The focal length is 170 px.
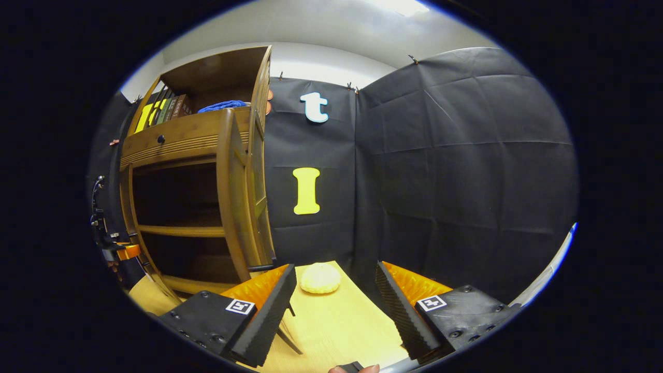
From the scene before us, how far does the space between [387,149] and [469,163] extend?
0.529 meters

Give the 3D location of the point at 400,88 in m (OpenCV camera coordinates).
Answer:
(0.427, -0.732, 0.804)

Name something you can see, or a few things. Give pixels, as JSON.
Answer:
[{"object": "bench", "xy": [336, 321]}]

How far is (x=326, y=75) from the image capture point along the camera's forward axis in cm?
113.9

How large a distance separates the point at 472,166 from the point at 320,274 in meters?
0.803

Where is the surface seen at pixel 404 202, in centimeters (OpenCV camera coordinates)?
(39.6, 7.6, 85.2)

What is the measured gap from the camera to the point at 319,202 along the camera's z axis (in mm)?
1131

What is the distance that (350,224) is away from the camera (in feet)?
4.131

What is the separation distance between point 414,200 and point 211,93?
4.420ft

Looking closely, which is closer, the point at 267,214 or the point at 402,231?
the point at 267,214

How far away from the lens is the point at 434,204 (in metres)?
0.680

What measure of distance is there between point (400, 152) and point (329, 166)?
19.70 inches

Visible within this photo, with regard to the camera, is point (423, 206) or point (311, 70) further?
point (311, 70)

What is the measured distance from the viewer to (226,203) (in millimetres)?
121

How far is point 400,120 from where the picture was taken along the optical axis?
2.785ft

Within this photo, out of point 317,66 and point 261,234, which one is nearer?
point 261,234

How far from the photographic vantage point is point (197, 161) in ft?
1.071

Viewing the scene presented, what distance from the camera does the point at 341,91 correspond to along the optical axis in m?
1.209
